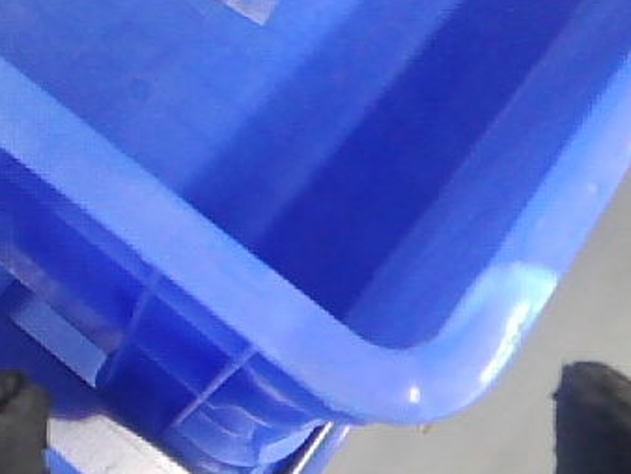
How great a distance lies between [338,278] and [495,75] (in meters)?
0.139

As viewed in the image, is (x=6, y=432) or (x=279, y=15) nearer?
(x=6, y=432)

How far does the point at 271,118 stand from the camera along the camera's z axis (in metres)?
0.412

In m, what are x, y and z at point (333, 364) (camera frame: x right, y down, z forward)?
(0.004, 0.027, 0.192)

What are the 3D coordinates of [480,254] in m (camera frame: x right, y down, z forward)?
(0.040, 0.004, 0.225)

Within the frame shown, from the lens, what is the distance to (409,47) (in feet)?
1.464

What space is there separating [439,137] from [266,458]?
0.180 metres

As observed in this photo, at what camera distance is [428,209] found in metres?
0.411

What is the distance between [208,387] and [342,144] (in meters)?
0.182

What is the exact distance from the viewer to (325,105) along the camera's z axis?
1.383 feet

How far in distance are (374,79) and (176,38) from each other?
0.094 m

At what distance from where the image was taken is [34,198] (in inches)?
8.66

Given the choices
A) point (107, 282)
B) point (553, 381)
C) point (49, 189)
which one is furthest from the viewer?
point (553, 381)

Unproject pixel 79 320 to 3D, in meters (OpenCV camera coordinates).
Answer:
(-0.074, 0.026, 0.289)

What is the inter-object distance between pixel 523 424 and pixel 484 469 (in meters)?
0.088

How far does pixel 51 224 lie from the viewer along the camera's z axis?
0.232 meters

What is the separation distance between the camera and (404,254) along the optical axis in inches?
15.16

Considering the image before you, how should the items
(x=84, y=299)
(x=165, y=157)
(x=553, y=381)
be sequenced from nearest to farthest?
(x=84, y=299) → (x=165, y=157) → (x=553, y=381)

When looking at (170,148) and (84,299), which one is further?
(170,148)

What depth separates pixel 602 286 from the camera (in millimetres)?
1393

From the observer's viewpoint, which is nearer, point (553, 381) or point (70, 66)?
point (70, 66)

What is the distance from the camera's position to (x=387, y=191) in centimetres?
41.1

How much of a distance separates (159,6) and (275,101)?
0.069 metres
